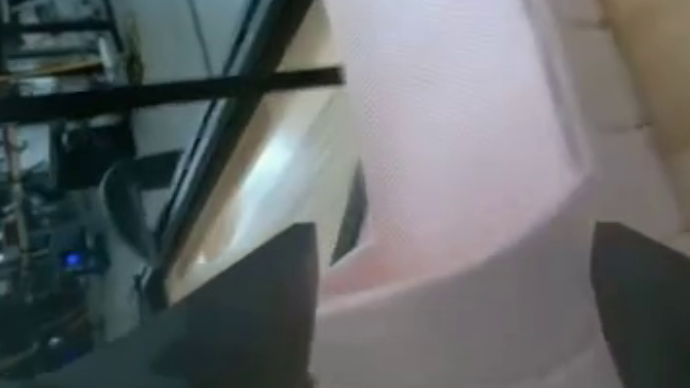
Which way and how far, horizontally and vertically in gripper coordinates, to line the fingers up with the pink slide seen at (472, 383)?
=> Right: 4 mm, down: 41 mm
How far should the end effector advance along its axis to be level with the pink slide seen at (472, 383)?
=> About 12 mm
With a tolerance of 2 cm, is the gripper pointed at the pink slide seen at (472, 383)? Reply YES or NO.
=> NO
